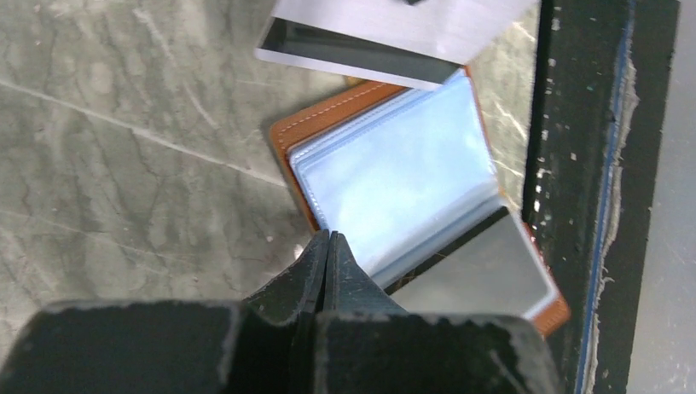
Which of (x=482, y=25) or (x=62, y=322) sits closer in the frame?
(x=62, y=322)

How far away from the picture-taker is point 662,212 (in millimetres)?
271

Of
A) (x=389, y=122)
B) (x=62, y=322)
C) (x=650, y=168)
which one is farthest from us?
(x=650, y=168)

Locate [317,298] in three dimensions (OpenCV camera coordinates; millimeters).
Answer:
(-7, 23, 84)

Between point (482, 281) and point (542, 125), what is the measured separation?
10.1 cm

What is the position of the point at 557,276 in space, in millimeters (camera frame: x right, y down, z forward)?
(135, 52, 236)

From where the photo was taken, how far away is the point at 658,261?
27.8cm

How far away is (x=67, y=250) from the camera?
5.00 inches

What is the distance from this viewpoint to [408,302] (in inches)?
6.69

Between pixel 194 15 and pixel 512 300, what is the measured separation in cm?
18.8

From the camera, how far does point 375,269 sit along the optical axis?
0.168 meters

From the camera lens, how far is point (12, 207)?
4.69 inches

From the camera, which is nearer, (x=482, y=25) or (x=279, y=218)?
(x=482, y=25)

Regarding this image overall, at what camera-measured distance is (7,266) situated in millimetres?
121

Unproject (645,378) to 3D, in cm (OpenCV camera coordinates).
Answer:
(23.9, 14.6, 29.4)

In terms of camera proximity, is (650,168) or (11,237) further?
(650,168)

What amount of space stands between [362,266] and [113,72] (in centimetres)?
12.1

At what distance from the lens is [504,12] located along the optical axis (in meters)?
0.121

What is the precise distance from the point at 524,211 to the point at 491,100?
7.0 cm

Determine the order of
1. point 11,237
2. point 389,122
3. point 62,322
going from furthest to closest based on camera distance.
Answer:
point 389,122
point 11,237
point 62,322

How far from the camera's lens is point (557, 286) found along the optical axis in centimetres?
23.7
